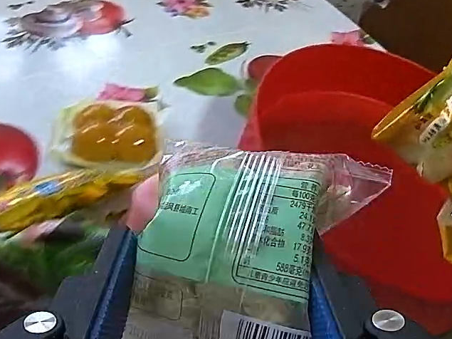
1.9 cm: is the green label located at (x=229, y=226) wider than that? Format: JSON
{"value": true}
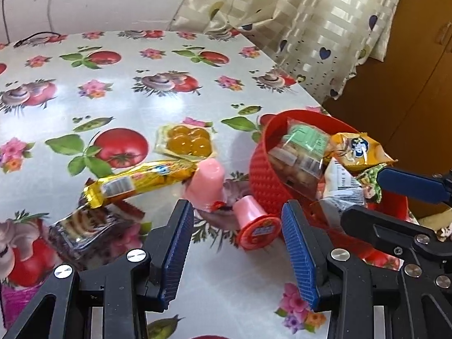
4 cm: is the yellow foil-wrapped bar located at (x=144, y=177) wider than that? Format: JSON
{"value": false}
